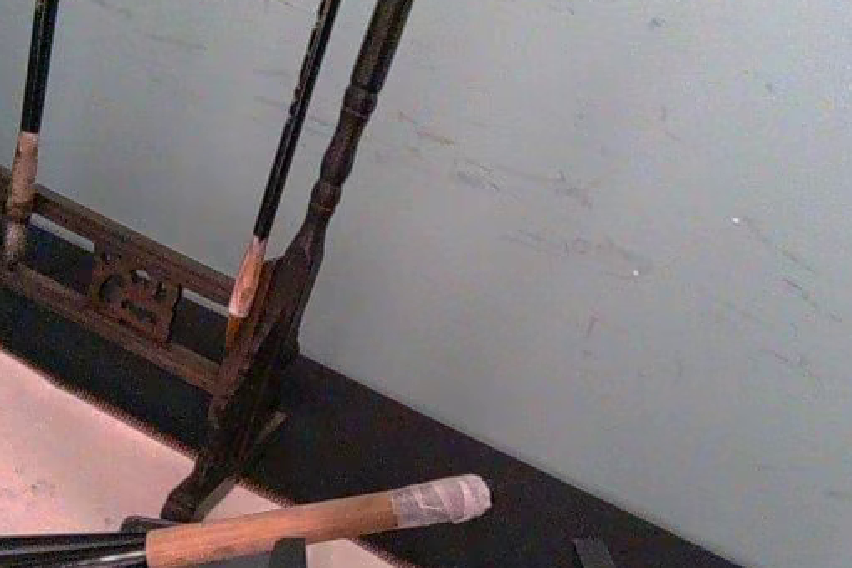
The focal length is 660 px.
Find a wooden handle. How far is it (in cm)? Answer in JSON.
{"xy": [456, 500], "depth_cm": 22.3}
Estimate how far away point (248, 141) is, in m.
0.452
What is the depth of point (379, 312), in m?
0.469
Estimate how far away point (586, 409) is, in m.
0.453
